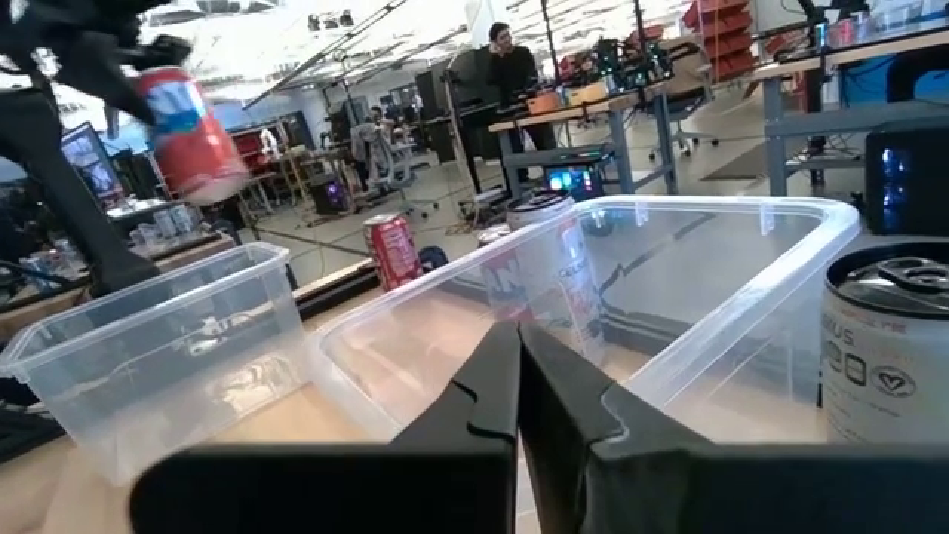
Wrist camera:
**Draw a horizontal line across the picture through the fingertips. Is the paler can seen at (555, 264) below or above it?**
above

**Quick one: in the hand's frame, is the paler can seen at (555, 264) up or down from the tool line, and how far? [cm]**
7.7 centimeters down

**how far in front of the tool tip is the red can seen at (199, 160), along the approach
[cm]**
35.6 centimeters

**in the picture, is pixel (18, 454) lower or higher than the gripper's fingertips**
lower

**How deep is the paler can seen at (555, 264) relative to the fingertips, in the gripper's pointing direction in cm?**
26.5 centimeters

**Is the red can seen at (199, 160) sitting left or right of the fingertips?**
left

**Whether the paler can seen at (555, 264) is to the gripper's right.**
yes

